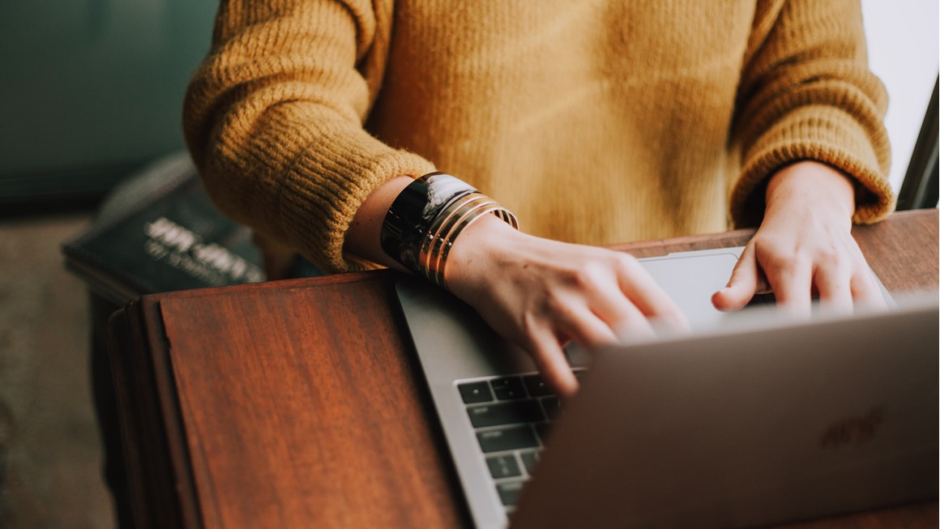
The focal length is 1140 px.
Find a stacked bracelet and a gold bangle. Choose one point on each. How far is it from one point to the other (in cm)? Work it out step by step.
Stacked bracelet: pixel (433, 222), depth ≈ 74.9 cm
Gold bangle: pixel (452, 229), depth ≈ 74.4 cm
Offset across the image ≈ 1.3 cm
Depth offset = 74.9 − 74.4 = 0.5 cm
Straight-line distance = √(offset across the image² + depth offset²) = √(1.3² + 0.5²) = 1.4 cm
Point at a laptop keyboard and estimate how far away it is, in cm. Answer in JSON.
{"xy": [511, 425], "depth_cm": 65.2}
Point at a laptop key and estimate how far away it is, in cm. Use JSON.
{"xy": [506, 413], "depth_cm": 65.9}
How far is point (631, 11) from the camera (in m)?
0.96
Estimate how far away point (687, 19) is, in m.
0.95
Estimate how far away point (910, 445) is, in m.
0.62
